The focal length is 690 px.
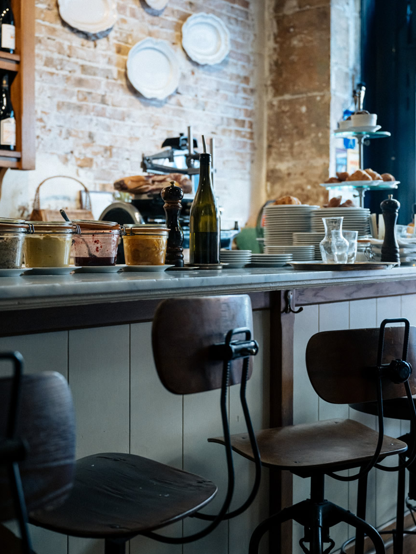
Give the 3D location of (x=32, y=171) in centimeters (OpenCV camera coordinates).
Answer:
(-92, -55, 359)

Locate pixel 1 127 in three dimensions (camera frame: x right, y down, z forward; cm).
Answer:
(-89, -65, 297)

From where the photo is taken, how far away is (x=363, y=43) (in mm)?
5121

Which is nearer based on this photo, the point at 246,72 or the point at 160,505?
the point at 160,505

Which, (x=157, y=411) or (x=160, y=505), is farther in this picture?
(x=157, y=411)

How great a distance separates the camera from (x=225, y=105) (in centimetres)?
480

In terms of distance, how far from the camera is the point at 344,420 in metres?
1.84

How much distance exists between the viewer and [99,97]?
395cm

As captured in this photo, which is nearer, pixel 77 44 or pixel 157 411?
pixel 157 411

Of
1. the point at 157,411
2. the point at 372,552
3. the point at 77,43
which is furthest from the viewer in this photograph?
the point at 77,43

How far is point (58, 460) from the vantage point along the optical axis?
2.73ft

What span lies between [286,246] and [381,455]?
1.20 m

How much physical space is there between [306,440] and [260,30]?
4.08m

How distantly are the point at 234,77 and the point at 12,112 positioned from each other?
224 centimetres

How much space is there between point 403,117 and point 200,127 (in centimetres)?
156

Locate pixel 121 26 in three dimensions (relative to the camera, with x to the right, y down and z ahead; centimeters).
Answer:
(-51, -148, 406)

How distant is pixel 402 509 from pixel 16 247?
1.48 metres

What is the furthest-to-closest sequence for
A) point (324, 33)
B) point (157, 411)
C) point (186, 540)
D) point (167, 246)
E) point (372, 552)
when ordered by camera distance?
point (324, 33)
point (372, 552)
point (167, 246)
point (157, 411)
point (186, 540)

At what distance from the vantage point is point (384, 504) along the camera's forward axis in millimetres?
2505

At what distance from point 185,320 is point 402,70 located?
4.49 meters

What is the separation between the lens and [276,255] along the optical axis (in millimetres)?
2156

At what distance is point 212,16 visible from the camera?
15.1ft

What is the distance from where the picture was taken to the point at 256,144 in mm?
5090
